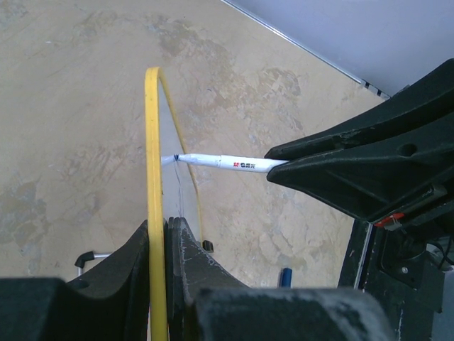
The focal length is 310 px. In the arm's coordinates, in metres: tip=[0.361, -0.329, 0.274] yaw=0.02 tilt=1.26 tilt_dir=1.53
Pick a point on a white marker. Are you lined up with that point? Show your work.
White marker: at (255, 165)
Where the gripper would land if it went straight down: (165, 223)
Gap right in the picture: about 0.065 m
Gap up in the picture: about 0.051 m
Picture right, in the arm's axes = (cos(yaw), sin(yaw)) = (cos(0.02), sin(0.02)) = (1.000, 0.020)
Picture up, in the arm's axes = (-sin(yaw), cos(yaw)) = (-0.020, 1.000)
Move = gap right * picture right + gap up * picture up = 0.065 * (1.000, 0.020) + 0.051 * (-0.020, 1.000) = (0.064, 0.052) m
Target = tip + move = (0.361, -0.329) + (0.064, 0.052) = (0.425, -0.277) m
Distance to move = sqrt(0.064^2 + 0.052^2) = 0.082 m
Lined up (within 0.02 m)? 0.082 >= 0.02, so no
